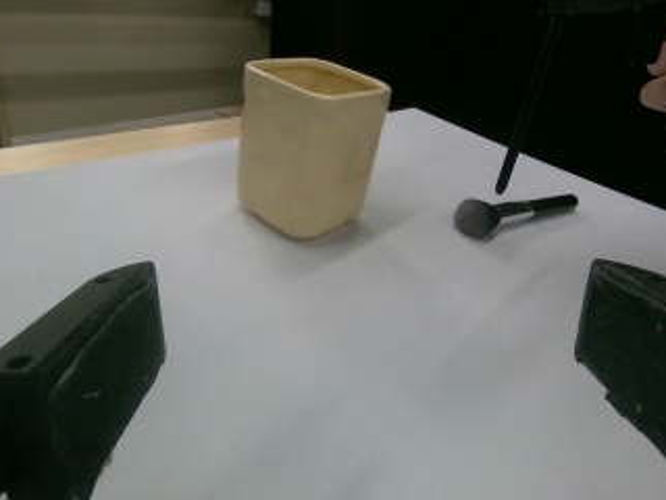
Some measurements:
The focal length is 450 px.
What is the distance between the camera and the surface at (x=167, y=248)? Answer: From where the picture was taken, the surface at (x=167, y=248) is about 29.8 centimeters away.
What is the distance between the camera and the surface at (x=144, y=463)? Answer: From where the picture was taken, the surface at (x=144, y=463) is about 18.1 centimeters away.
What is the distance between the camera and the surface at (x=571, y=273)? Answer: From where the picture was taken, the surface at (x=571, y=273) is about 36.3 centimeters away.
